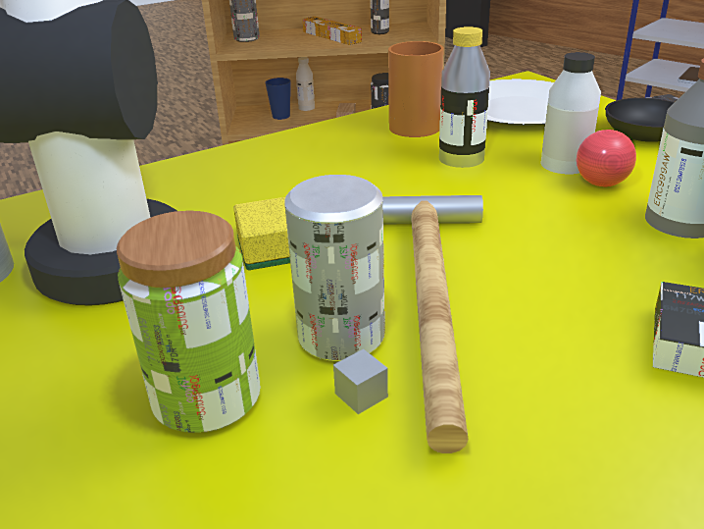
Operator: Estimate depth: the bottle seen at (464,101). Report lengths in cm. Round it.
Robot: 74 centimeters.
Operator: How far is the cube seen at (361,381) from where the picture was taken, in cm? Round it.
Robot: 45 centimeters.
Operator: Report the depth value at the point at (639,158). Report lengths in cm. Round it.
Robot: 78 centimeters.
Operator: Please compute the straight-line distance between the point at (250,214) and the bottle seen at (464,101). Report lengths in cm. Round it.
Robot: 27 centimeters.
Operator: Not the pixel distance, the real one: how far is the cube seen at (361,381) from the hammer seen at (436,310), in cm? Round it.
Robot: 9 centimeters.
